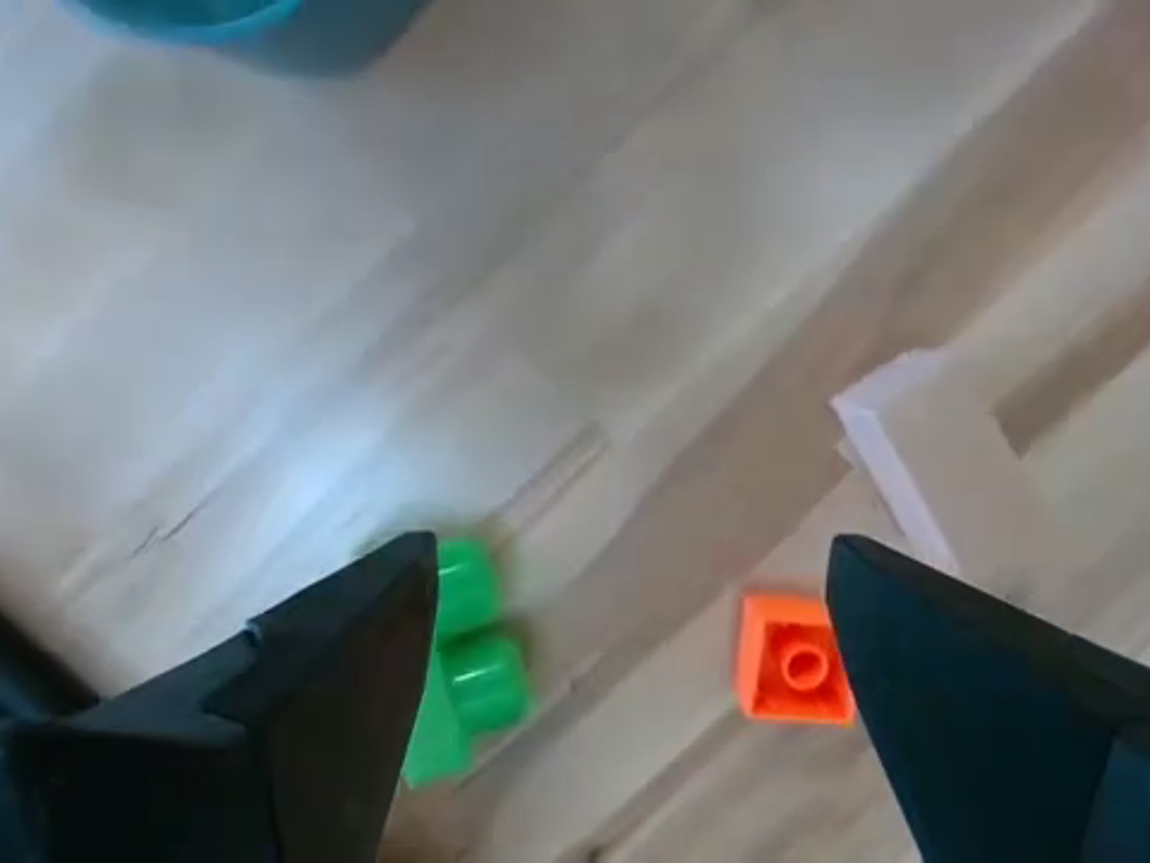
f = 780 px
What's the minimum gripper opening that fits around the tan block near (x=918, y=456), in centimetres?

3.9 centimetres.

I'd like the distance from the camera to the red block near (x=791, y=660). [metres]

0.232 metres.

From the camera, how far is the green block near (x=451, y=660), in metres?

0.221 metres.

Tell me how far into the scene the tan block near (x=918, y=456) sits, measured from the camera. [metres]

0.226 metres.

